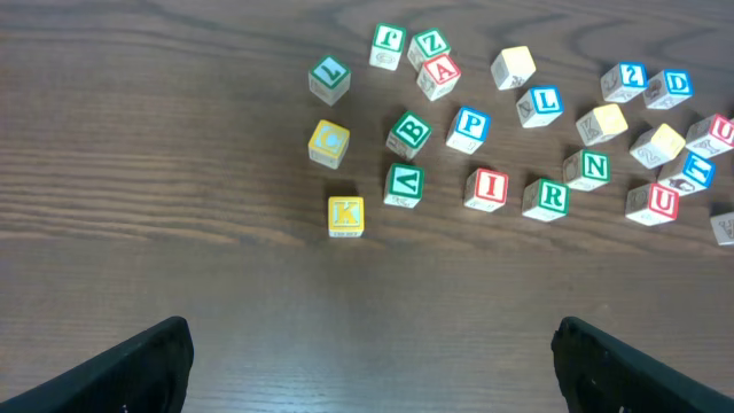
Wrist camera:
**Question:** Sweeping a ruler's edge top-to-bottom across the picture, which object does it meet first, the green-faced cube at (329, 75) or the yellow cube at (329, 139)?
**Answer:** The green-faced cube.

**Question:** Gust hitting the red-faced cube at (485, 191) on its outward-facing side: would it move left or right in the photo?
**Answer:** Left.

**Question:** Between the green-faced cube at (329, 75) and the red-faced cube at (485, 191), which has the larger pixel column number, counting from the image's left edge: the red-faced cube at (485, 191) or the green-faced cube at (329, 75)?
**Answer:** The red-faced cube.

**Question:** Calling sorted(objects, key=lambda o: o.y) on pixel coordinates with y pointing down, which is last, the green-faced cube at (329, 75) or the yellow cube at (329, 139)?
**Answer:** The yellow cube.

